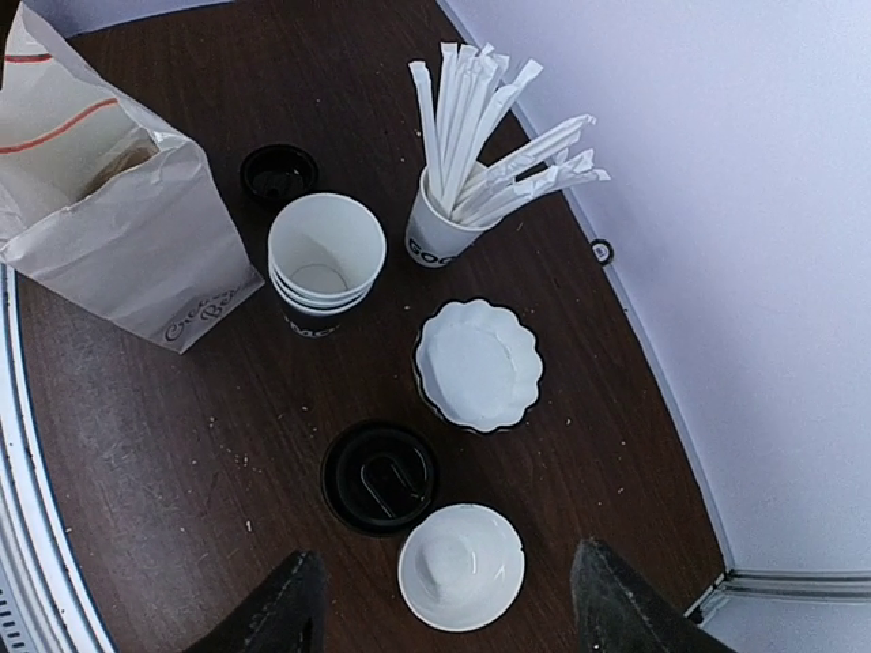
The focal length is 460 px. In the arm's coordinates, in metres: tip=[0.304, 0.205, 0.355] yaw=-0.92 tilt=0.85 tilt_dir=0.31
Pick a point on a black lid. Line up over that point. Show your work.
Black lid: pixel (379, 470)
Spot straight below the gripper: (319, 514)
Offset right in the picture ≈ 0.031 m
Offset up in the picture ≈ 0.037 m
Picture right, in the arm's axes = (cos(yaw), sin(yaw)) = (cos(-0.92), sin(-0.92)) = (0.606, -0.796)
Picture up, in the arm's axes = (-sin(yaw), cos(yaw)) = (0.796, 0.606)
Move = offset right × picture right + offset up × picture up = 0.031 × (0.606, -0.796) + 0.037 × (0.796, 0.606) = (0.048, -0.002) m
New position = tip + move = (0.304, 0.205) + (0.048, -0.002) = (0.352, 0.203) m
Length of the move = √(0.048² + (-0.002)²) = 0.048 m
Lined up before the move (within 0.02 m)? 0.048 ≥ 0.02, so no
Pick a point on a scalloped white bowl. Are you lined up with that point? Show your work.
Scalloped white bowl: pixel (479, 366)
Spot straight below the gripper: (319, 514)
Offset right in the picture ≈ 0.160 m
Offset up in the picture ≈ 0.154 m
Picture right, in the arm's axes = (cos(yaw), sin(yaw)) = (cos(-0.92), sin(-0.92)) = (0.606, -0.796)
Picture up, in the arm's axes = (-sin(yaw), cos(yaw)) = (0.796, 0.606)
Move = offset right × picture right + offset up × picture up = 0.160 × (0.606, -0.796) + 0.154 × (0.796, 0.606) = (0.220, -0.034) m
New position = tip + move = (0.304, 0.205) + (0.220, -0.034) = (0.524, 0.171) m
Length of the move = √(0.220² + (-0.034)²) = 0.223 m
Lined up (within 0.02 m)? 0.223 ≥ 0.02, so no
